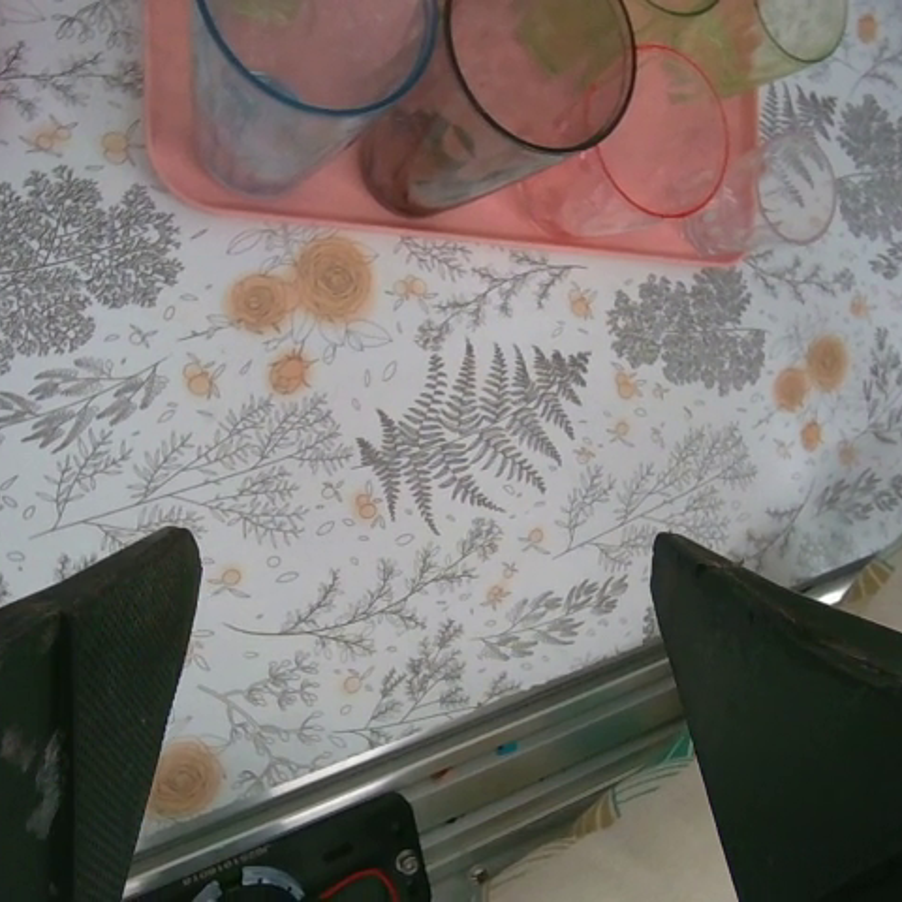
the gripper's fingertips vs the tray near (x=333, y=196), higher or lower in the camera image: Lower.
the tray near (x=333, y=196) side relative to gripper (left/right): Left.
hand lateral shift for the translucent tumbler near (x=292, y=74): Left by 6.5cm.
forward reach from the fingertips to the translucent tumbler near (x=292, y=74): 28.9cm.
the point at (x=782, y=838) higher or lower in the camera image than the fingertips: Lower.
